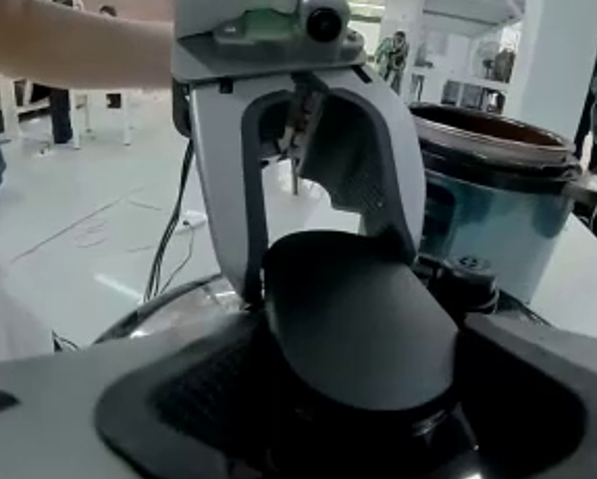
State how much farther from the camera the surface at 184,240 is than the surface at 593,248. -> Roughly 1306 mm.
Do you think the surface at 593,282 or the surface at 179,121 is closer to the camera? -> The surface at 179,121.
Let me check the distance from the surface at 593,282 to the surface at 365,88. -> Roughly 527 mm.
how far away is the surface at 533,273 from the camera in this shot -> Roughly 278 mm.
